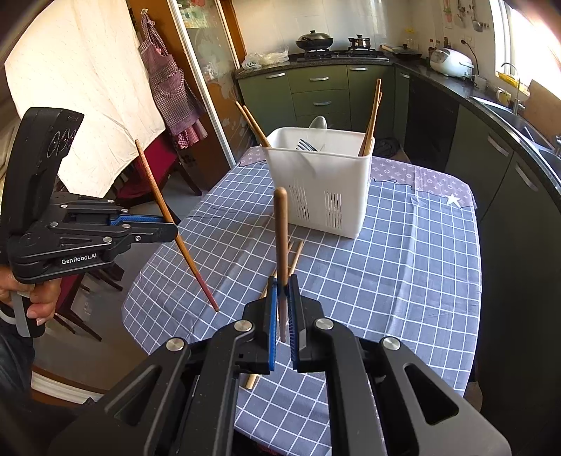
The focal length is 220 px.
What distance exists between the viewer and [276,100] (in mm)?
1550

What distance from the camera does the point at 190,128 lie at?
122.5 centimetres

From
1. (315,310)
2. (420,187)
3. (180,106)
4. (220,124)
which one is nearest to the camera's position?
(315,310)

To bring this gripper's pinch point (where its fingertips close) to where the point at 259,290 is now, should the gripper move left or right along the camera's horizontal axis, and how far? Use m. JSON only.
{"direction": "left", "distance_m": 0.030}

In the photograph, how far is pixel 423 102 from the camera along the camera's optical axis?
0.93 m

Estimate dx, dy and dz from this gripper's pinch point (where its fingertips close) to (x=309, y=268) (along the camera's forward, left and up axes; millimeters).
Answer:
(193, -45, -19)

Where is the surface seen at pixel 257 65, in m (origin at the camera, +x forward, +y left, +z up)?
(1.453, 0.183, 1.431)

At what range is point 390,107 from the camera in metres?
1.43

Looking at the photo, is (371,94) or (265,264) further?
(371,94)

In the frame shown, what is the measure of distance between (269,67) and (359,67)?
2.322 feet

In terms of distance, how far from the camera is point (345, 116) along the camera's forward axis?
159.2 centimetres

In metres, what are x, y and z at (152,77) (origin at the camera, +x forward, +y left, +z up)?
(0.870, 0.746, 0.910)

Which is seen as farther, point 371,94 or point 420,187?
point 371,94

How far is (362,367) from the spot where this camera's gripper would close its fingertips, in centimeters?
7.9

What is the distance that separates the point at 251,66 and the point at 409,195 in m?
1.81

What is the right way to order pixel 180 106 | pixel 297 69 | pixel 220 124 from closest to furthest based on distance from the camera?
pixel 180 106, pixel 220 124, pixel 297 69

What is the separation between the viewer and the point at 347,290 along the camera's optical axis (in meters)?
0.29

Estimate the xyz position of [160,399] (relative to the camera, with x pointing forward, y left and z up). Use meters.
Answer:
(0.041, 0.034, -0.048)

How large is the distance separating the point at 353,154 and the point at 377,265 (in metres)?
0.17

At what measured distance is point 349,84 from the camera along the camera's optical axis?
1.34 meters

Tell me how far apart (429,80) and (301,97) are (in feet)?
3.39

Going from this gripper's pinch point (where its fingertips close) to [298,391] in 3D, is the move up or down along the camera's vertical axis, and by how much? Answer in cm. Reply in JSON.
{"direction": "down", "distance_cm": 16.0}

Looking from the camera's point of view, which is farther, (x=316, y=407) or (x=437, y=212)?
(x=437, y=212)

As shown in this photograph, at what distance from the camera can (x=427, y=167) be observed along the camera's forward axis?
1116 millimetres

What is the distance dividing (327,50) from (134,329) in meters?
2.13

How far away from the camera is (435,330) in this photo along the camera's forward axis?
21.2 centimetres

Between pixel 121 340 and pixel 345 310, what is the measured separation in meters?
1.52
